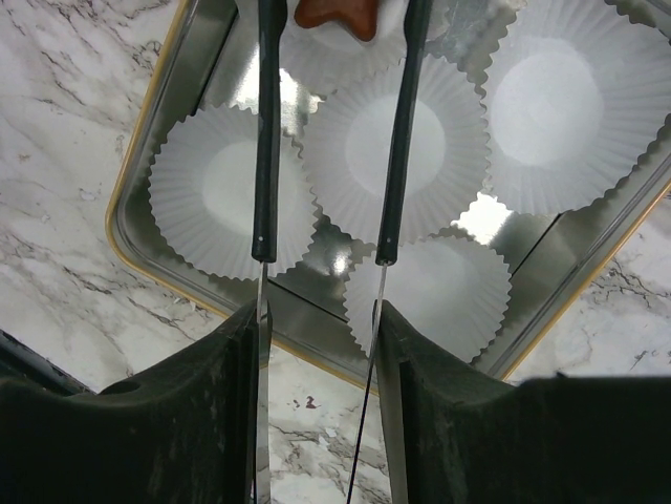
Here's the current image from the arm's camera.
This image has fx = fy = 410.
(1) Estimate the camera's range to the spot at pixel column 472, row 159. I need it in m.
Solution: About 0.176 metres
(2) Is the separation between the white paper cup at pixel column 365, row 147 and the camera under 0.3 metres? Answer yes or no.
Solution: Yes
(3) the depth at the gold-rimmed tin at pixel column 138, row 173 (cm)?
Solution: About 17.4 centimetres
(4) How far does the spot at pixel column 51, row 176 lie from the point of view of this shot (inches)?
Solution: About 8.7 inches
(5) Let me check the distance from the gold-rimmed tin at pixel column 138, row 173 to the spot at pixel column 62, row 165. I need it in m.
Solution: About 0.078 metres
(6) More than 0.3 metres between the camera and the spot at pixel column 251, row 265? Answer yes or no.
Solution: No
